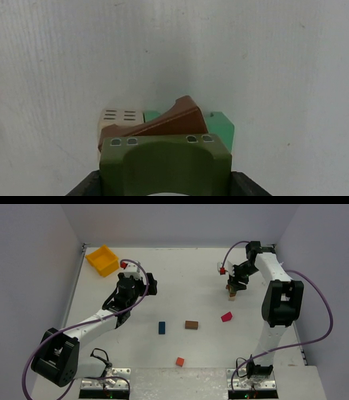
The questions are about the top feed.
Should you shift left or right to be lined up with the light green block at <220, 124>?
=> Right.
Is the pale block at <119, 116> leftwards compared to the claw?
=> Yes.
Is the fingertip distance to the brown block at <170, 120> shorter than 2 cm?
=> No.
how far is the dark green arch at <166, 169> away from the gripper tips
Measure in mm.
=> 6 mm.
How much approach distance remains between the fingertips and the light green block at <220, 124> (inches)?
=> 2.1 in.
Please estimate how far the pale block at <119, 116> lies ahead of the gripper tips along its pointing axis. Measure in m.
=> 0.058 m.
